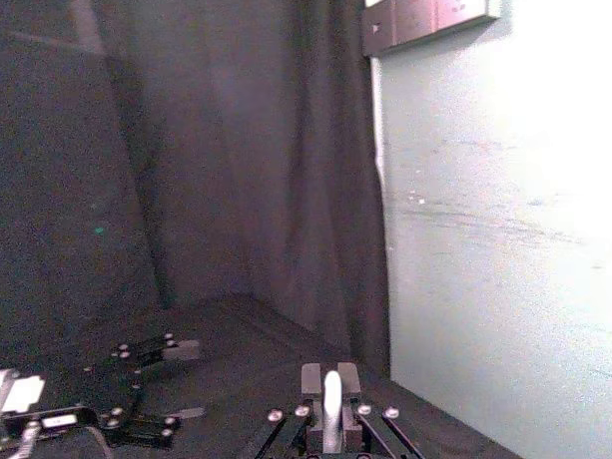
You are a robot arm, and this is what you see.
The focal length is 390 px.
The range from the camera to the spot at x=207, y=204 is 80.2 cm.
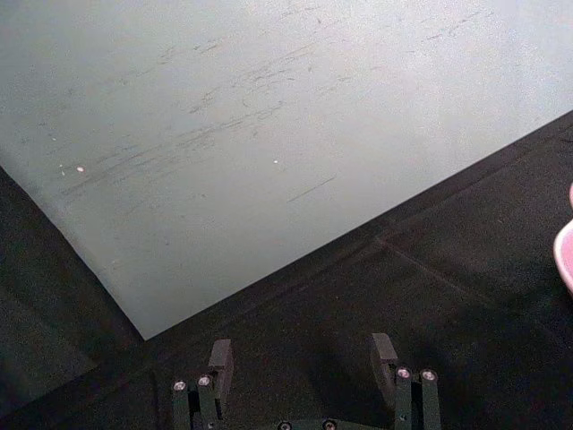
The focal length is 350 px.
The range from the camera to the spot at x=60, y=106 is 56.7 cm.
